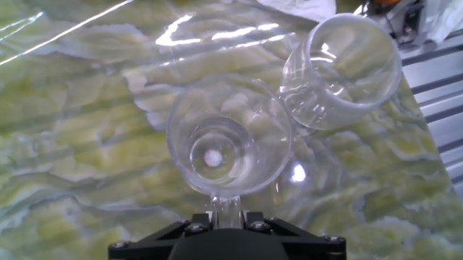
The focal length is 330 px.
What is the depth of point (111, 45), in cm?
36.5
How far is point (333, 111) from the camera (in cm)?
26.3
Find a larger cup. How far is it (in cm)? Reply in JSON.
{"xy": [343, 68], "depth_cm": 34.0}
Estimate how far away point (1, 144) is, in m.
0.320
